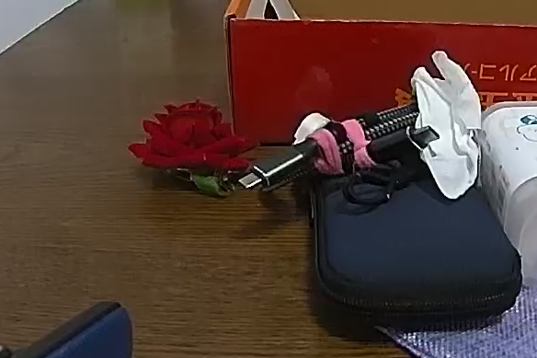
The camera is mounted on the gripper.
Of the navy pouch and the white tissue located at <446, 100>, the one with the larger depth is the white tissue.
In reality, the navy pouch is 6.8 cm wide.
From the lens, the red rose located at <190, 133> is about 31.9 cm away.
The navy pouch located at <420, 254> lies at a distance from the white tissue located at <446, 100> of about 8.1 cm.
